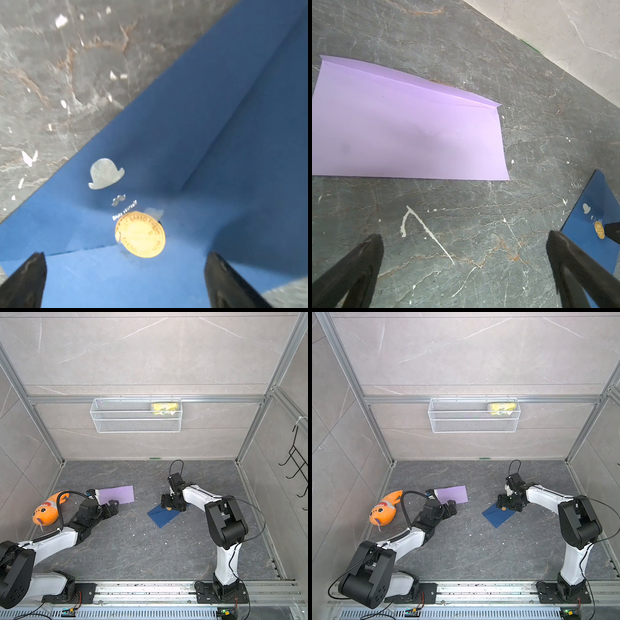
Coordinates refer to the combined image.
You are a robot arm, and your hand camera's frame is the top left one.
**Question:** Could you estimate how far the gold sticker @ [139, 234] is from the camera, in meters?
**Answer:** Seen from the camera, the gold sticker @ [139, 234] lies at a depth of 0.112 m.

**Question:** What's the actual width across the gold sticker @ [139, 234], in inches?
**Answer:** To grasp the gold sticker @ [139, 234], the gripper must open about 1.1 in.

